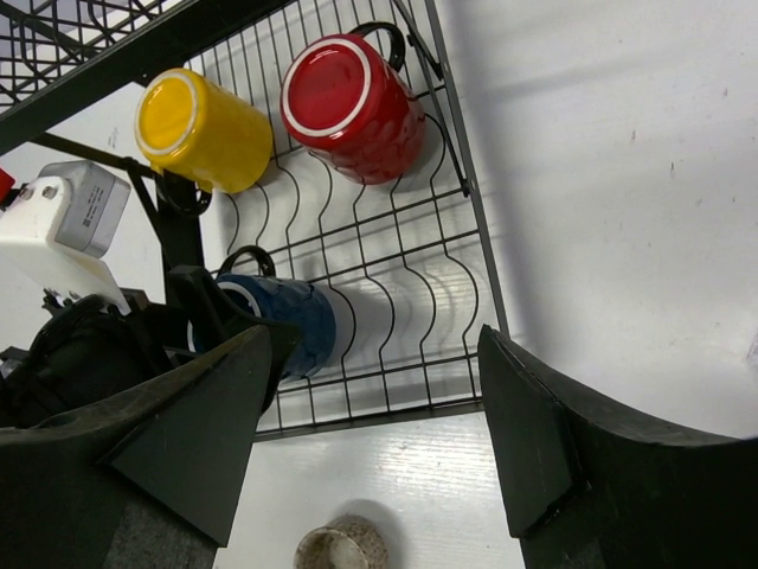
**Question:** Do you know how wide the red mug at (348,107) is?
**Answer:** about 9.6 centimeters

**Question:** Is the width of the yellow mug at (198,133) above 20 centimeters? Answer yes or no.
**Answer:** no

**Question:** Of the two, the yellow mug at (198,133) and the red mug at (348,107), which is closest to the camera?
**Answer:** the red mug

